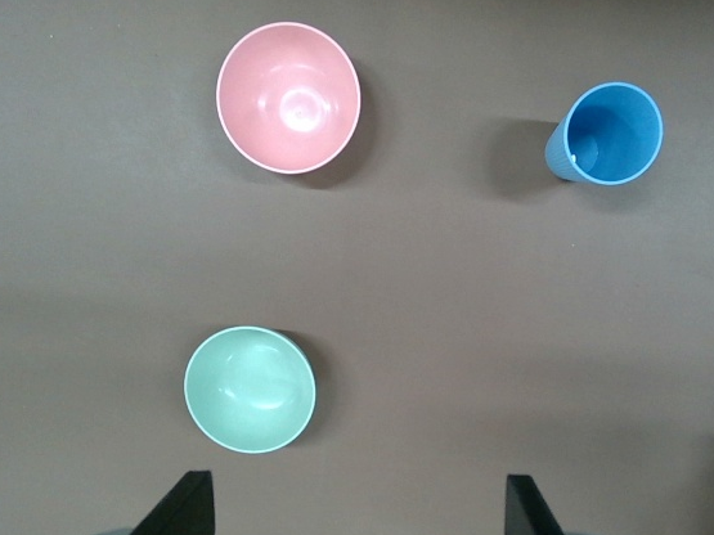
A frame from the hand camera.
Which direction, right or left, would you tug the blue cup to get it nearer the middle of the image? left
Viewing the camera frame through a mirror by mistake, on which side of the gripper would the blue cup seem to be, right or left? left
